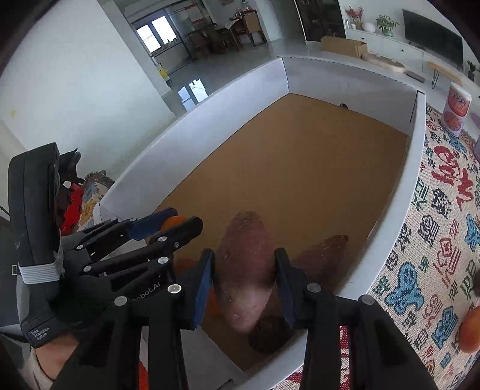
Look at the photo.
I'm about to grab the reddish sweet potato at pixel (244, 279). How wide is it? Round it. approx. 4 cm
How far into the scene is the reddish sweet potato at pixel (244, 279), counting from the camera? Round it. approx. 10 cm
